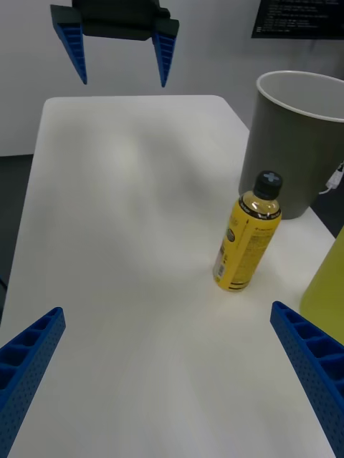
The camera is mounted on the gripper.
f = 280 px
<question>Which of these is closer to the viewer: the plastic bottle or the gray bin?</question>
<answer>In the comparison between the plastic bottle and the gray bin, the closer to the camera is the plastic bottle.</answer>
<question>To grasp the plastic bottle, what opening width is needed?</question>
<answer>Edge to edge, the plastic bottle spans 2.3 in.</answer>
